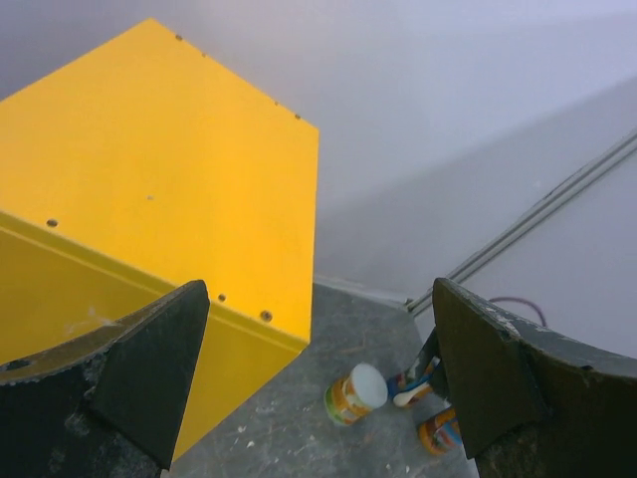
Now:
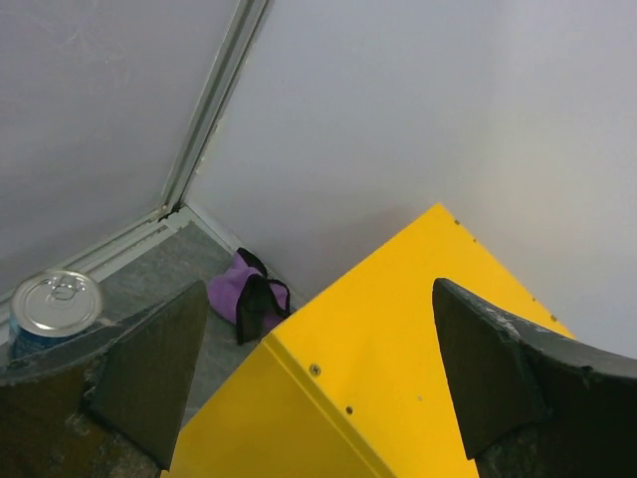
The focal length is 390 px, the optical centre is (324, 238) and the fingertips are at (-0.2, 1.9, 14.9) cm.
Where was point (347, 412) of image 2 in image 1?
[49, 225]
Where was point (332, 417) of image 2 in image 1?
[34, 237]
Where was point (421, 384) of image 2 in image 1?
[151, 185]
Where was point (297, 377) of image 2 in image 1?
out of view
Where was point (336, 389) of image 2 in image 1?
[30, 207]
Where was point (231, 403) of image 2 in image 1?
out of view
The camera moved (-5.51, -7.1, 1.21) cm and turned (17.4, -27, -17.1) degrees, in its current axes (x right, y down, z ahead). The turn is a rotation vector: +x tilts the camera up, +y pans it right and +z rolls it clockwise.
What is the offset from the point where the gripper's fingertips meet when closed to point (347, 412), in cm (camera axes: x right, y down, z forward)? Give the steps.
Same point in image 1: (49, 225)
Lens distortion: small
Corrected for the turn = (49, 225) rotated by (-17.4, 27, 17.1) degrees = (262, 295)
Parallax in y = 295 - 412 = -117 px
Pixels from centre = 295 - 238 = 57 px
Depth = (focal length · move down - pixels from centre · move ahead) / parallax = (390 · (-7.1) - 57 · 1.21) / (-117) = (-2769 - 68.97) / (-117) = -2837.97 / (-117) = 24.3 cm
Right of the camera = (x - centre x) · depth / focal length = (347 - 324) · 24.3 / 390 = 1.4 cm
Down from the camera = (y - centre y) · depth / focal length = (412 - 238) · 24.3 / 390 = 10.8 cm
From the fingertips = (right, down, depth) - fingertips = (1.4, 10.8, 24.3) - (-0.2, 1.9, 14.9) = (1.6, 8.9, 9.4) cm
Would closing now pinch that exact spot? no
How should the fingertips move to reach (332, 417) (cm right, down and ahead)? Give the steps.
Same point in image 1: (34, 237)
Lens distortion: small
Corrected for the turn = (34, 237) rotated by (-17.4, 27, 17.1) degrees = (248, 300)
Parallax in y = 300 - 417 = -117 px
Pixels from centre = 300 - 238 = 62 px
Depth = (focal length · move down - pixels from centre · move ahead) / parallax = (390 · (-7.1) - 62 · 1.21) / (-117) = (-2769 - 75.02) / (-117) = -2844.02 / (-117) = 24.3 cm
Right of the camera = (x - centre x) · depth / focal length = (332 - 324) · 24.3 / 390 = 0.5 cm
Down from the camera = (y - centre y) · depth / focal length = (417 - 238) · 24.3 / 390 = 11.2 cm
From the fingertips = (right, down, depth) - fingertips = (0.5, 11.2, 24.3) - (-0.2, 1.9, 14.9) = (0.7, 9.3, 9.4) cm
Would closing now pinch that exact spot? no
